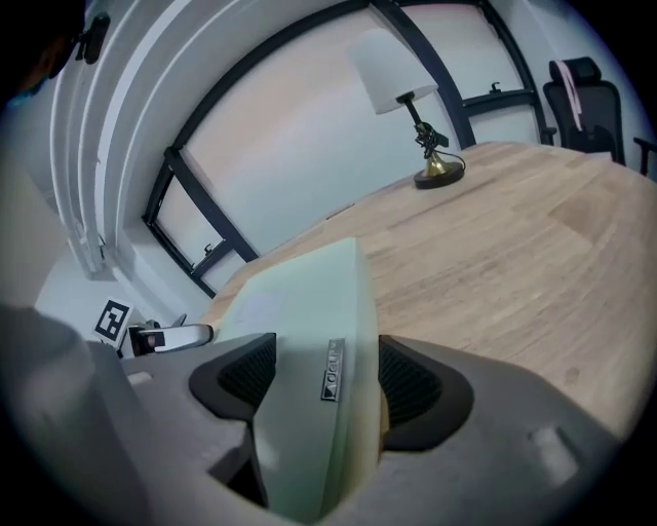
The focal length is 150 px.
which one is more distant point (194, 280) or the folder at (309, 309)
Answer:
Point (194, 280).
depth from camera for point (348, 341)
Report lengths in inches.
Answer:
3.4 inches.
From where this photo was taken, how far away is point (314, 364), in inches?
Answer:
3.2 inches.
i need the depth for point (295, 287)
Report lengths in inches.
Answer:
5.4 inches.
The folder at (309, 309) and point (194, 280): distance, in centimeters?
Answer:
193.7 centimeters.
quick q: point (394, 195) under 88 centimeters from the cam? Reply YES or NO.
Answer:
YES.
